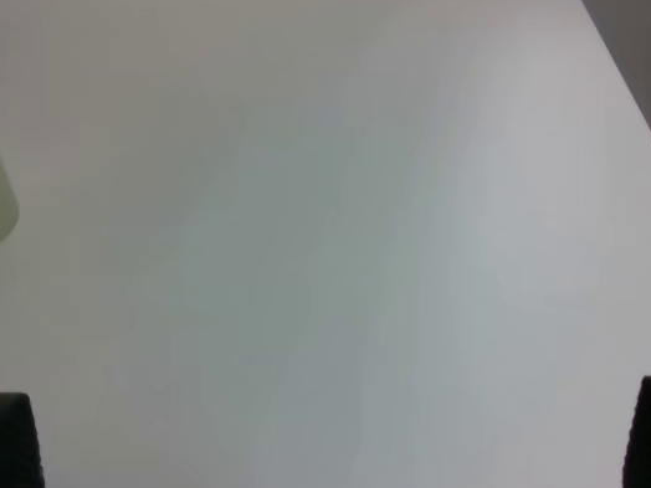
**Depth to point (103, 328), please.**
411 millimetres

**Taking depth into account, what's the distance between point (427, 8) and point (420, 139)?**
151 millimetres

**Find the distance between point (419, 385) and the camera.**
396 millimetres

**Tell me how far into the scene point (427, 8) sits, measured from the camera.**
609 millimetres

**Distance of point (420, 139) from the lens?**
514 millimetres

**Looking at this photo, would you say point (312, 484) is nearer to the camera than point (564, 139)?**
yes

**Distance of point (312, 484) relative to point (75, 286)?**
177 millimetres

